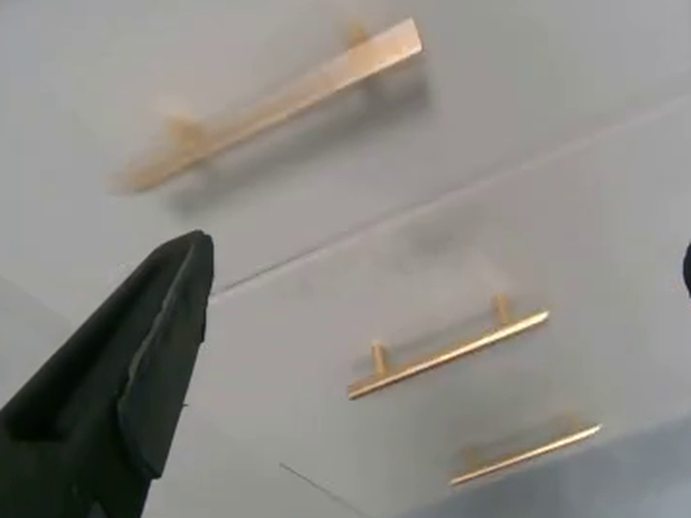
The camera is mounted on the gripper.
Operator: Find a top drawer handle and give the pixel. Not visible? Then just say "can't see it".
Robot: (276,106)
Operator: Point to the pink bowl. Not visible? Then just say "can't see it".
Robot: can't see it
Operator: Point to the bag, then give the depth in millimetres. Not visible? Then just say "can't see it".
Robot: can't see it
